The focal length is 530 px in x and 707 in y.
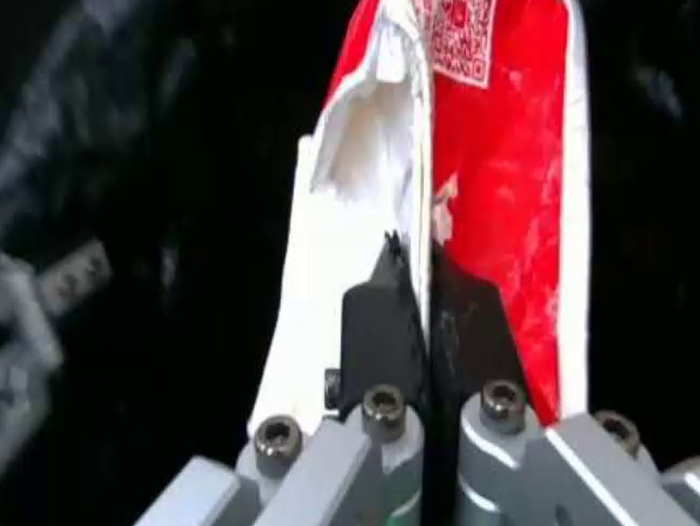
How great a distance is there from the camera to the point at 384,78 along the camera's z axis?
145mm

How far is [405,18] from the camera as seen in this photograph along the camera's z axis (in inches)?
5.50

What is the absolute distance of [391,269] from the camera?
126mm

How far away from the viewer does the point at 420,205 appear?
0.123 meters

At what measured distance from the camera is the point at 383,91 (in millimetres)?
149

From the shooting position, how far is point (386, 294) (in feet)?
0.392

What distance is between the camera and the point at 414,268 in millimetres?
122

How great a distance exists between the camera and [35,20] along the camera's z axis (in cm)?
47.3

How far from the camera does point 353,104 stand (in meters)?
0.156
